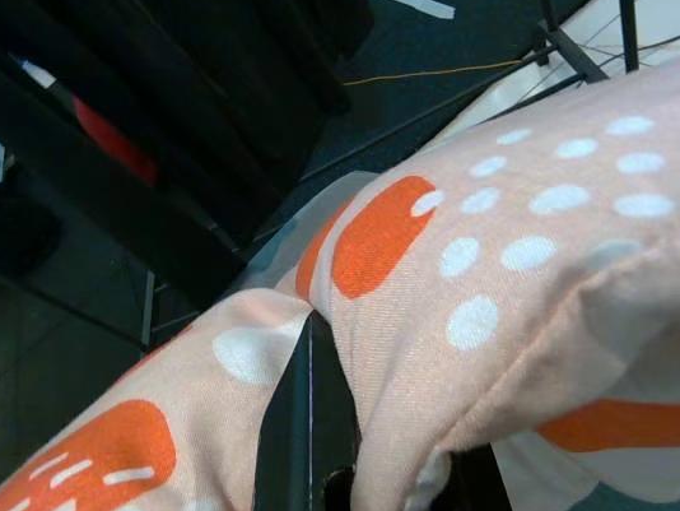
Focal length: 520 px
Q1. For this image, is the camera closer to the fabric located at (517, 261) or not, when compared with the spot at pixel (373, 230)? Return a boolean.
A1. True

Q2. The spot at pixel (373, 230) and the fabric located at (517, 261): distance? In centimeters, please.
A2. 2.9 centimeters.

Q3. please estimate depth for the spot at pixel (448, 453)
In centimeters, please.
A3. 6.0 centimeters.

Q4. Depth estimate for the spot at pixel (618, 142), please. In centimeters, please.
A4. 7.3 centimeters.

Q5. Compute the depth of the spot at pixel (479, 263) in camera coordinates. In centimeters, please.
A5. 6.5 centimeters.

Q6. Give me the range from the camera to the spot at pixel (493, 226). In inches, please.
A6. 2.7 inches.

